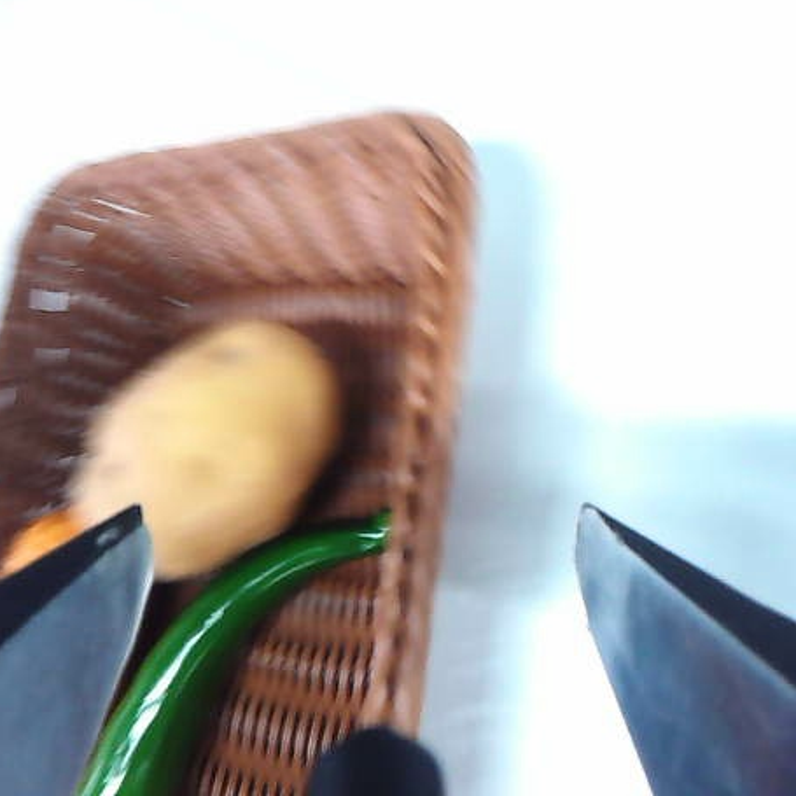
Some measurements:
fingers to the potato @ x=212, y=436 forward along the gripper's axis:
10.1 cm
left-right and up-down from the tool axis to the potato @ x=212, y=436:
4.6 cm to the left, 3.2 cm down
